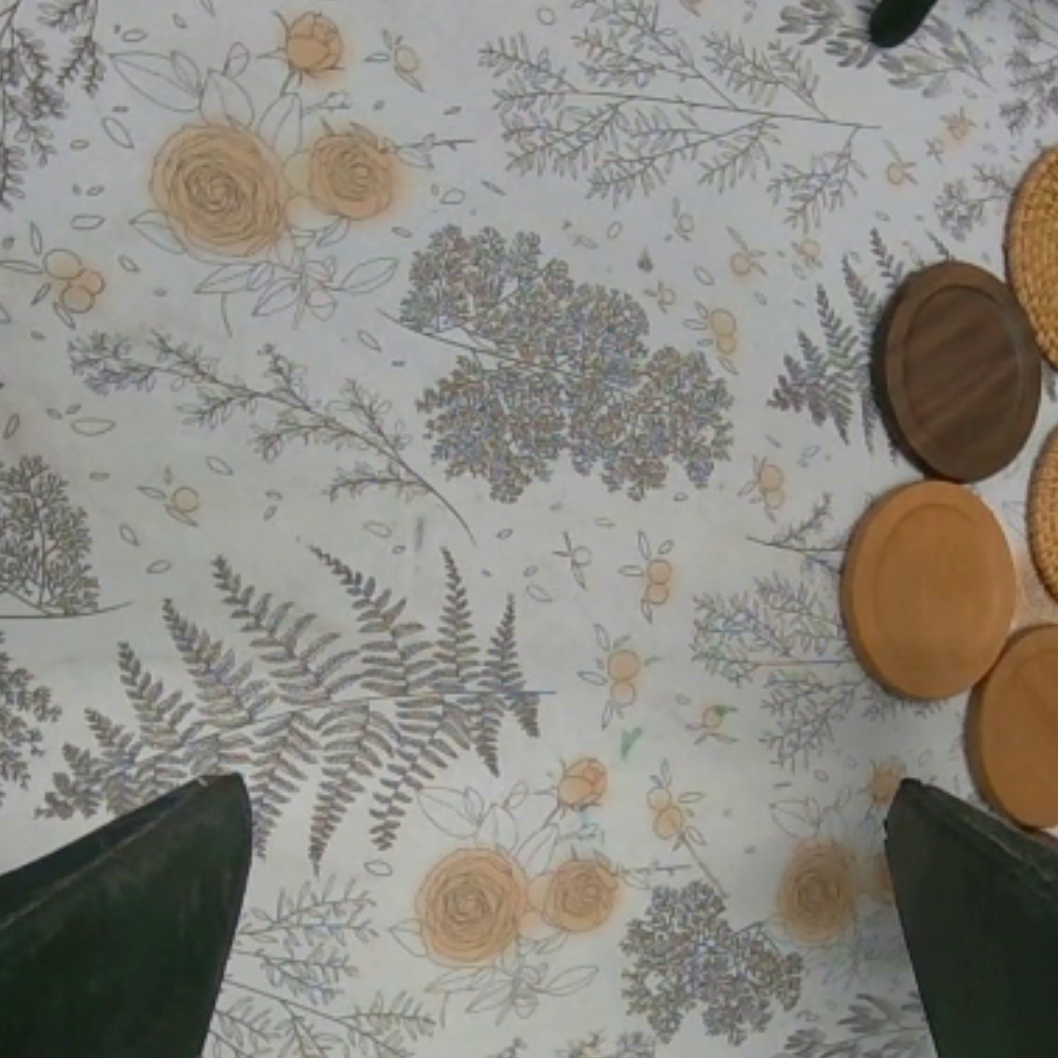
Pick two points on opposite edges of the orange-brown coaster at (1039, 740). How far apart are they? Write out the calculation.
Real span: about 8.8 cm
Edge pixels: (1042, 628), (1042, 827)
Apparent span = 827 - 628 = 199 px
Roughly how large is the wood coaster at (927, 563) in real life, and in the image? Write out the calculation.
Real span: about 8.8 cm
Edge pixels: (929, 482), (929, 698)
Apparent span = 698 - 482 = 216 px
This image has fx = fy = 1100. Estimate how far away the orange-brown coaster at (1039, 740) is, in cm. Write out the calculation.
Depth = focal length * real span / apparent span = 1100 * 8.8 / 199 = 48.6 cm
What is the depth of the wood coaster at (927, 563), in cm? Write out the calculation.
Depth = focal length * real span / apparent span = 1100 * 8.8 / 216 = 44.8 cm
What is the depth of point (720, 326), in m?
0.404
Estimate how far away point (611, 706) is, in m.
0.391
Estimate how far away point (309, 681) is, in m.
0.343
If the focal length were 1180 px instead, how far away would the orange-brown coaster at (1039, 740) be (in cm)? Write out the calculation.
Depth = focal length * real span / apparent span = 1180 * 8.8 / 199 = 52.2 cm
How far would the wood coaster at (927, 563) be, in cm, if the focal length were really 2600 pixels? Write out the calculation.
Depth = focal length * real span / apparent span = 2600 * 8.8 / 216 = 105.9 cm
